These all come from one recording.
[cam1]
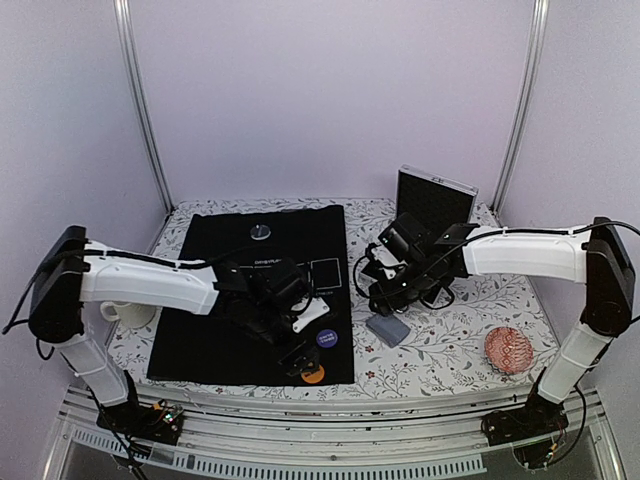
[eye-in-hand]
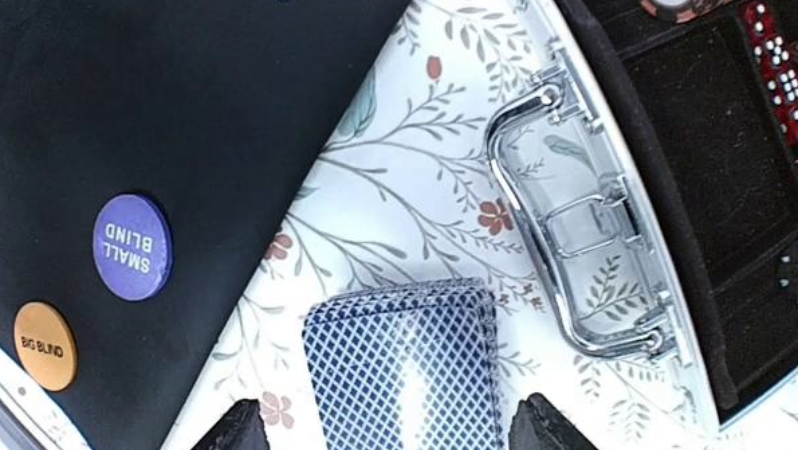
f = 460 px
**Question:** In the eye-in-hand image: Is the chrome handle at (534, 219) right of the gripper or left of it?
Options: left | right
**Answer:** right

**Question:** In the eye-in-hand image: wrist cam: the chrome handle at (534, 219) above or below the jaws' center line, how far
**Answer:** Up: 0.8 cm

